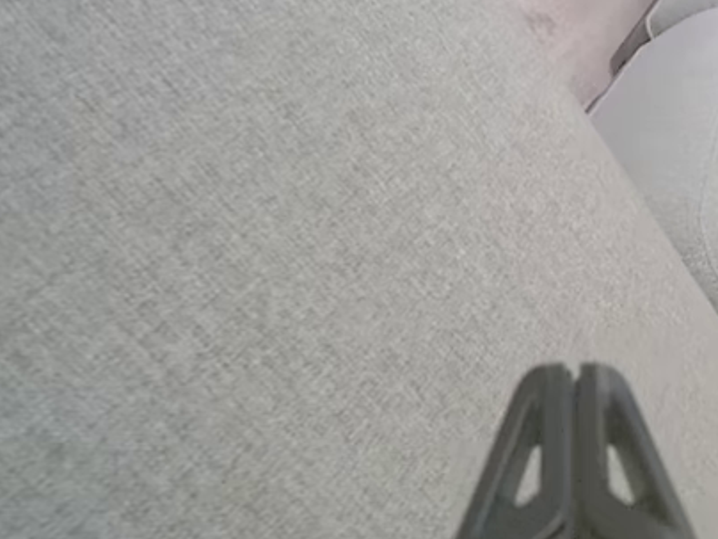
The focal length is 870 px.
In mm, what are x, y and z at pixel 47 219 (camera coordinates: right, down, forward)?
(-53, -8, 170)

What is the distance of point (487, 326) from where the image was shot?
0.794 ft

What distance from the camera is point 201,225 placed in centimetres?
19.1

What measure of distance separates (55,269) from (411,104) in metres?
0.137

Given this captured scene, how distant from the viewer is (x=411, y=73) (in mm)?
281

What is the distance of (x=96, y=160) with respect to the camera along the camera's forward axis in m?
0.182

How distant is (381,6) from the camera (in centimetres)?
29.0

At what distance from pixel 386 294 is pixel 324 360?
3.1 centimetres

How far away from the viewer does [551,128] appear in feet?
1.157

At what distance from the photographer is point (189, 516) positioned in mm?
160

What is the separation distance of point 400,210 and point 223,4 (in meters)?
0.067

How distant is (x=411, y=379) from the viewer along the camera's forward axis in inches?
8.34

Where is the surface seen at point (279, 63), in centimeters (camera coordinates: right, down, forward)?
(-1.9, -5.2, 23.5)

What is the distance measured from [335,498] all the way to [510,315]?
93mm

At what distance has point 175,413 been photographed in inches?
6.59

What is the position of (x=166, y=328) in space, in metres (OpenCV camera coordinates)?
(-0.035, 0.011, 0.175)

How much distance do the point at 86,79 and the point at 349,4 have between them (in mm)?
109
